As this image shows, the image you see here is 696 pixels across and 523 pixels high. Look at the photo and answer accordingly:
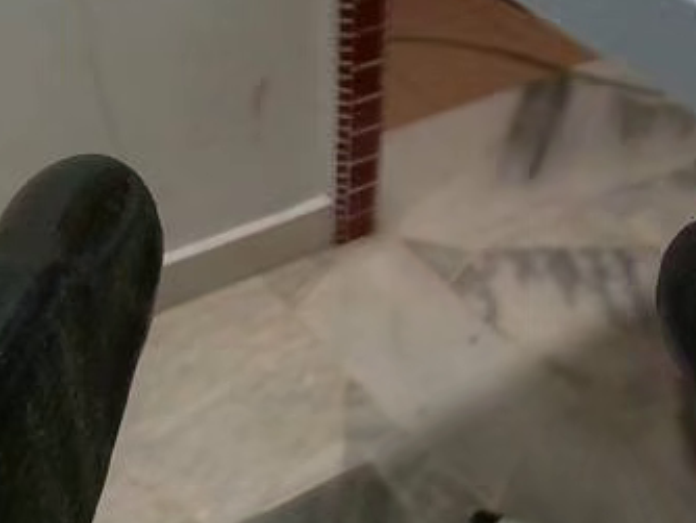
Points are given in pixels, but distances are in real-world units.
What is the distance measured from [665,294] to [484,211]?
3.751 feet

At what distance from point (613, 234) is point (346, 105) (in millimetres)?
460

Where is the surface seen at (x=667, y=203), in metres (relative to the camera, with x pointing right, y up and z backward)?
(0.484, 0.088, -1.265)

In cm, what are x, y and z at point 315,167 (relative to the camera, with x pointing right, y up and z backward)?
(-4.2, 12.0, -107.8)

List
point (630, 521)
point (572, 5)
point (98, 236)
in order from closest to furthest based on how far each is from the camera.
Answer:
point (98, 236), point (572, 5), point (630, 521)

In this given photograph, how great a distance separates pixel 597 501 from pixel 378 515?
9.24 inches

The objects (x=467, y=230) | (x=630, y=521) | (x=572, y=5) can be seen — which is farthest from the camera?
(x=467, y=230)

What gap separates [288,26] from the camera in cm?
92.2

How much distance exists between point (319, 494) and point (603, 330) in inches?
16.59

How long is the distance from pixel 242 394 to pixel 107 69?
1.321ft

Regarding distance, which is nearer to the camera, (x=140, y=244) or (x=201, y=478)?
(x=140, y=244)

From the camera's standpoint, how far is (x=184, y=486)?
930mm

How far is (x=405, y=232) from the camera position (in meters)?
1.201

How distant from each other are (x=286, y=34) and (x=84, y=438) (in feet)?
2.919

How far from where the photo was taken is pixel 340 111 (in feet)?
3.340

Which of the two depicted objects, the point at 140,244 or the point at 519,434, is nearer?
the point at 140,244

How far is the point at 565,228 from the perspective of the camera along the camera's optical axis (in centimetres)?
121.6

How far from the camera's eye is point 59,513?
7.5cm

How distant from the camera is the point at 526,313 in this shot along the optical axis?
43.33 inches

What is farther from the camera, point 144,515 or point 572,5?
point 144,515

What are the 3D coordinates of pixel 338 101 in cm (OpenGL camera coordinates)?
(-1.2, 19.4, -100.9)

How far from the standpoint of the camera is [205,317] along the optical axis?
108.3 cm

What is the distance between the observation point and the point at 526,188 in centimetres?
127.7
